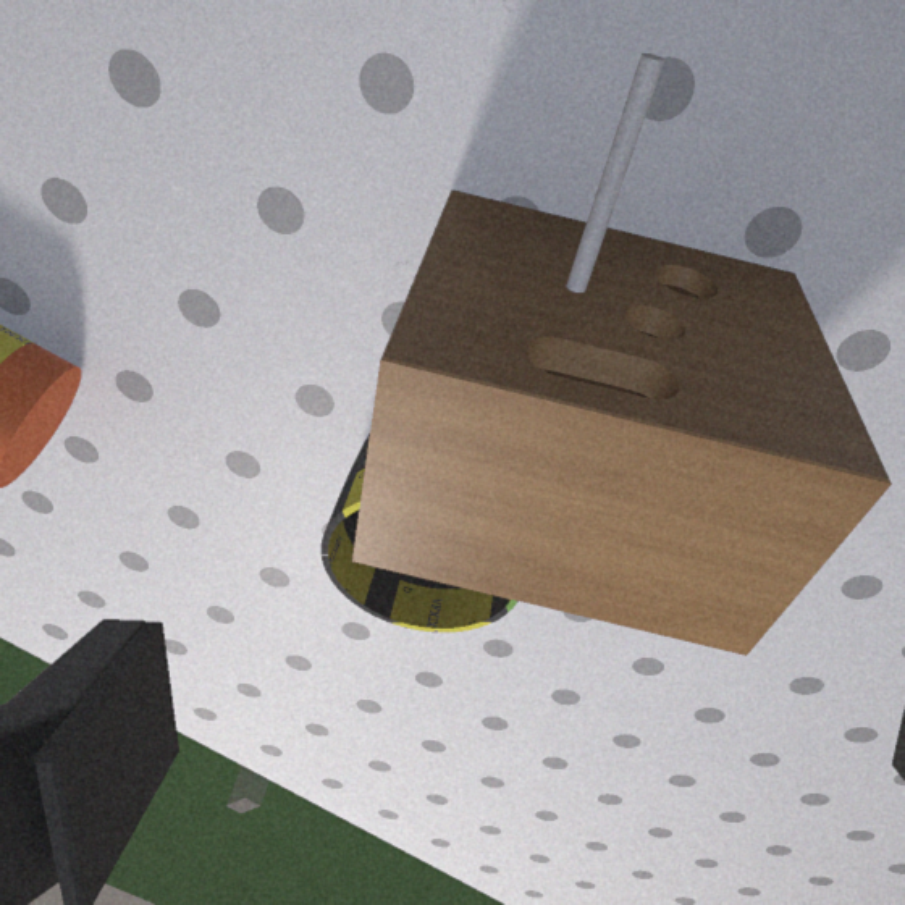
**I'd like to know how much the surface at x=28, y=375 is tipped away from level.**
Roughly 84°

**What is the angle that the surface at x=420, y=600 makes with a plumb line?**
Roughly 1°

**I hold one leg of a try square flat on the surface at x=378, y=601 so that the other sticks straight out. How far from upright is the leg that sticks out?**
Roughly 89°

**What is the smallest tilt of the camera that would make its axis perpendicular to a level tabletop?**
Roughly 42°

